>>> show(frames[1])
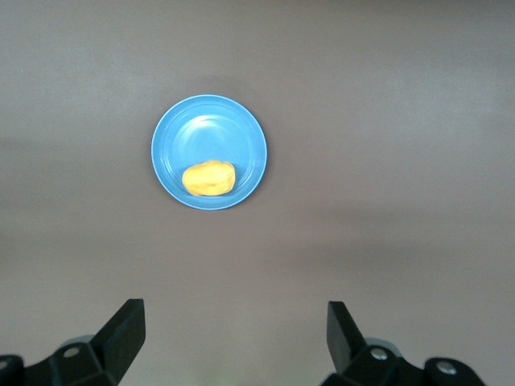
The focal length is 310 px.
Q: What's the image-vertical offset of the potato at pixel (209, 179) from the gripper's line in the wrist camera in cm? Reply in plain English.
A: I'd say 4.4 centimetres up.
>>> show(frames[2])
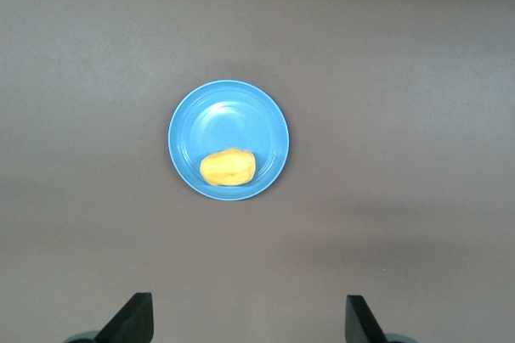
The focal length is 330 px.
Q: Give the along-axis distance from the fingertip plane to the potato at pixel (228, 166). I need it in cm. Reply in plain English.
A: Around 36.5 centimetres to go.
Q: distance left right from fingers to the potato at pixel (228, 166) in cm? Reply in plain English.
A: Maybe 5.8 centimetres to the left.
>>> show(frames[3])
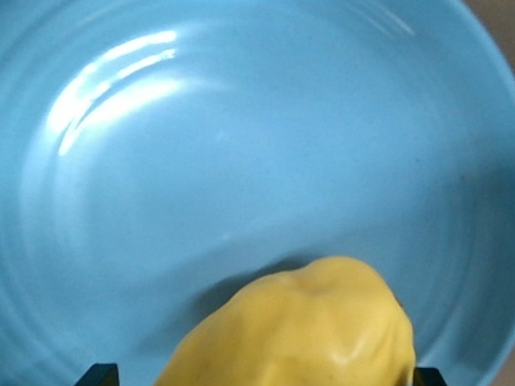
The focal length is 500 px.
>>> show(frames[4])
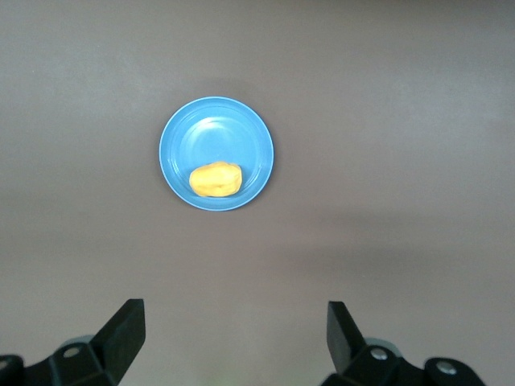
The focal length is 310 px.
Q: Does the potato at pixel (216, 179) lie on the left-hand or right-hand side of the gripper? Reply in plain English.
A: Going by the photo, left.
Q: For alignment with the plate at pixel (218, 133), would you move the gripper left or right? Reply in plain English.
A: Looks like left.
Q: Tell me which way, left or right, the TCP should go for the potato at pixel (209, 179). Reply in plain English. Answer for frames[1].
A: Left, judging by the image.
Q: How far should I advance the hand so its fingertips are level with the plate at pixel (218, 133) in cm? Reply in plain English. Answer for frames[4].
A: About 40.6 centimetres.
